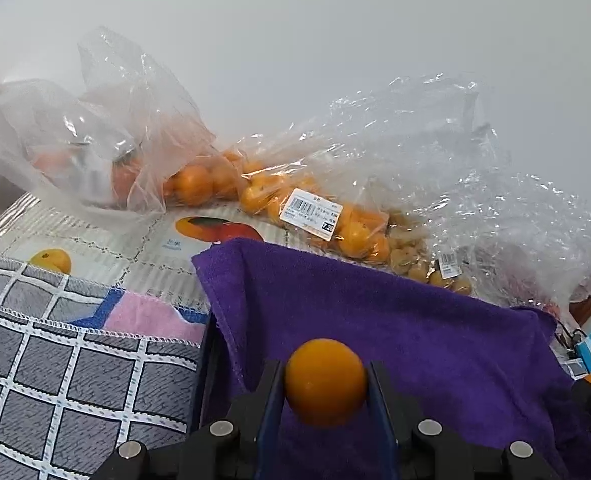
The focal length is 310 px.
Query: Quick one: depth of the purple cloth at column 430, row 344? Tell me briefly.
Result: The distance between the lens and the purple cloth at column 430, row 344 is 0.231 m.
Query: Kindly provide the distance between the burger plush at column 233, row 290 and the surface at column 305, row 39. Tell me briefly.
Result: I don't see any burger plush in this image.
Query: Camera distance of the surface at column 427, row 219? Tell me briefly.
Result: The surface at column 427, row 219 appears at a camera distance of 0.318 m.
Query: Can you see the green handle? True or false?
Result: false
